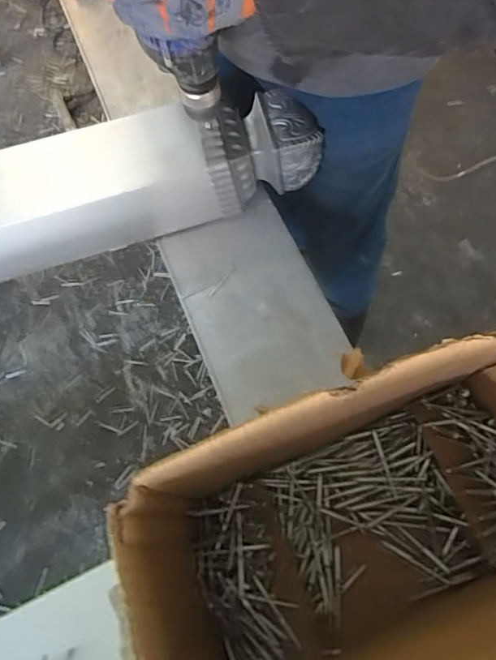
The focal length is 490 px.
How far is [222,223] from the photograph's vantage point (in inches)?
23.27

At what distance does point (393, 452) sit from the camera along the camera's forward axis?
38.6 cm

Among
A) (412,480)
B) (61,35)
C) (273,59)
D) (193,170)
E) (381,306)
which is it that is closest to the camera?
(412,480)

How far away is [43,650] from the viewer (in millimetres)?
401

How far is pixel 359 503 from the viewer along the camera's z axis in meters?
0.382

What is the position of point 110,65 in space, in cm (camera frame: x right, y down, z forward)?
(-19.7, -38.6, 68.4)

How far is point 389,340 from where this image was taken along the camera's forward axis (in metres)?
1.151

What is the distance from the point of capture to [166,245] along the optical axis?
0.595 meters

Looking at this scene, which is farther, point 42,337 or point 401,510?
point 42,337

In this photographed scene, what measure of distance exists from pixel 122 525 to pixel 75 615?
0.617 feet

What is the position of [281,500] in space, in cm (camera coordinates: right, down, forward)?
(2.8, 12.3, 39.0)

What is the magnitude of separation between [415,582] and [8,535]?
1041 mm

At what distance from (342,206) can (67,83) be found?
125.4cm

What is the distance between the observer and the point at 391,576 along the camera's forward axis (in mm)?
369

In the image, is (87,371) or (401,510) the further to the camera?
(87,371)

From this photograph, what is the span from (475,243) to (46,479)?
1.138m

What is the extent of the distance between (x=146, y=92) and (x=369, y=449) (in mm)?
568

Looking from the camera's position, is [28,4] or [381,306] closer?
[381,306]

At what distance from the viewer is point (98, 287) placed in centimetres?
129.9

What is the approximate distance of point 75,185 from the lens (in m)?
0.543

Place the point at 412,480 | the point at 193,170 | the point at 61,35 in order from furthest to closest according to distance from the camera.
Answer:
the point at 61,35 > the point at 193,170 > the point at 412,480

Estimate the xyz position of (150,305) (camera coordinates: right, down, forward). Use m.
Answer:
(-0.237, -0.073, 1.269)

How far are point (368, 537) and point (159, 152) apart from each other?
0.465 metres
